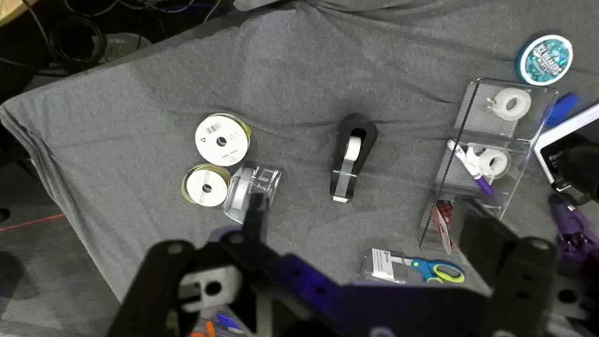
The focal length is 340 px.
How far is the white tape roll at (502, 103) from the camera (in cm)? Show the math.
Real size ~ 6.3 cm
Edge pixels: (503, 89), (519, 118)
Size in pixels = sqrt((519 - 503)**2 + (118 - 89)**2) = 33 px
Depth = focal length * real size / size in pixels = 340 * 6.3 / 33 = 64.9 cm
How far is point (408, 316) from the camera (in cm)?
8.4
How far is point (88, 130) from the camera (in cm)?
68.9
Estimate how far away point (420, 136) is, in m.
0.648
